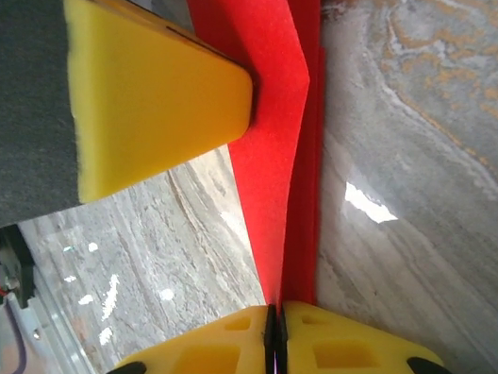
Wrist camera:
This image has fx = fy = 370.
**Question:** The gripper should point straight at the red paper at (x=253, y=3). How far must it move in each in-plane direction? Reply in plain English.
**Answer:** 0.5 centimeters left and 7.3 centimeters up to line up with the red paper at (x=253, y=3).

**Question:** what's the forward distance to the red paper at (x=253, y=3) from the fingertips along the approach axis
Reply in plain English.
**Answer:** Roughly 1.6 centimeters ahead of the tips.

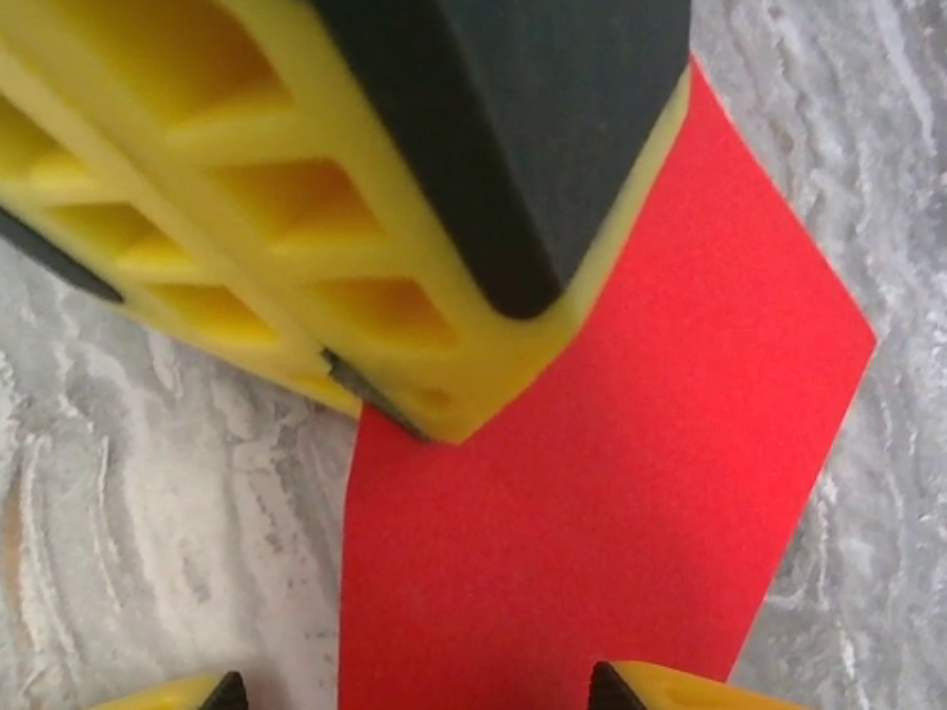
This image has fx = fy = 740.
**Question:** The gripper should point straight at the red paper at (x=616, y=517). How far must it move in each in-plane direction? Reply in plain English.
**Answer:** 3.2 centimeters right and 0.8 centimeters up to line up with the red paper at (x=616, y=517).

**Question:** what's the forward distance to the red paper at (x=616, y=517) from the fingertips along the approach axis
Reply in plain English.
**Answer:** Roughly 3.0 centimeters ahead of the tips.

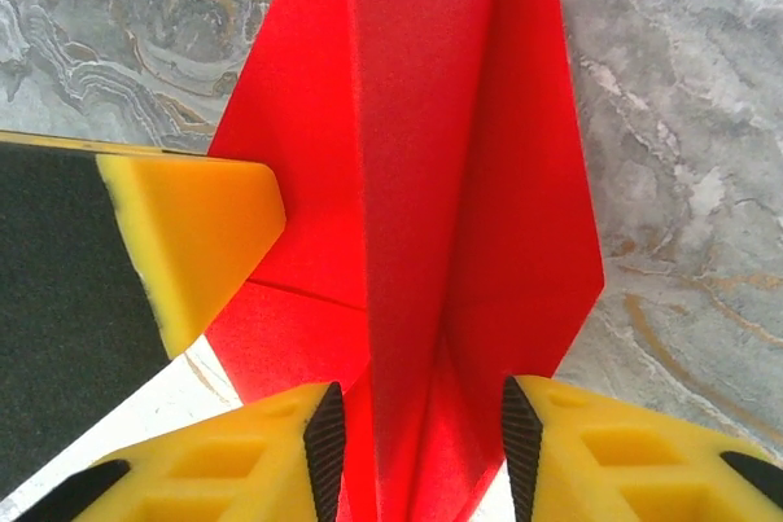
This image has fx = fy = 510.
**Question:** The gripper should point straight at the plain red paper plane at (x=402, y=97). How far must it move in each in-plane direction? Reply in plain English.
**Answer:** 0.3 centimeters left and 5.2 centimeters up to line up with the plain red paper plane at (x=402, y=97).

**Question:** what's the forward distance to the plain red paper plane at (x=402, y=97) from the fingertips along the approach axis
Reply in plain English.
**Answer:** Roughly 2.0 centimeters ahead of the tips.

